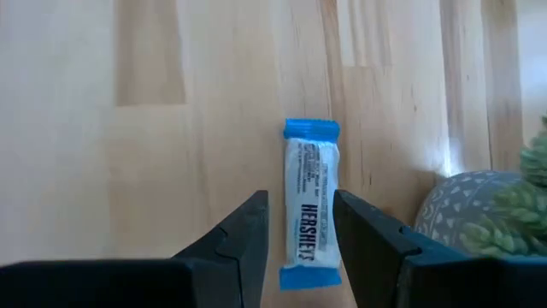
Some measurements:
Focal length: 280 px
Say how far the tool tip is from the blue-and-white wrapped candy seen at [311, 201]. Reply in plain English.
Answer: 37 millimeters in a straight line.
